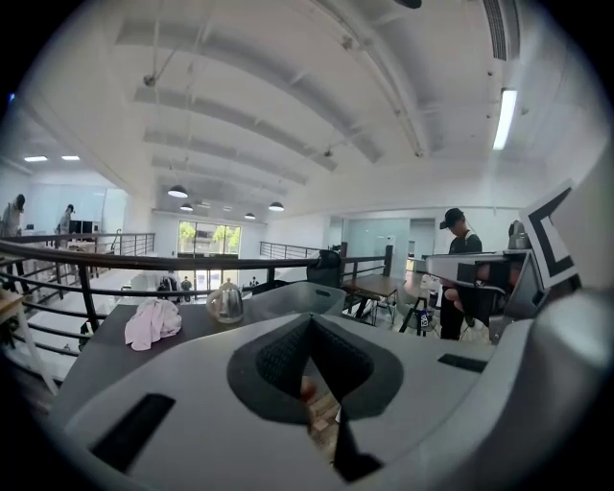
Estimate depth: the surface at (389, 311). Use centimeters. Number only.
206
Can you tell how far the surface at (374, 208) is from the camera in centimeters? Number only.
354
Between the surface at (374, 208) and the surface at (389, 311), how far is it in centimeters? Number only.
253
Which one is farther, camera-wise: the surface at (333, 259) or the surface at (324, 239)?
surface at (324, 239)
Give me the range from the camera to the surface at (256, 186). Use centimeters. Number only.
521
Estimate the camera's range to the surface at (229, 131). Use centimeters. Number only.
272
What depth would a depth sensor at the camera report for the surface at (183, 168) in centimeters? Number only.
347
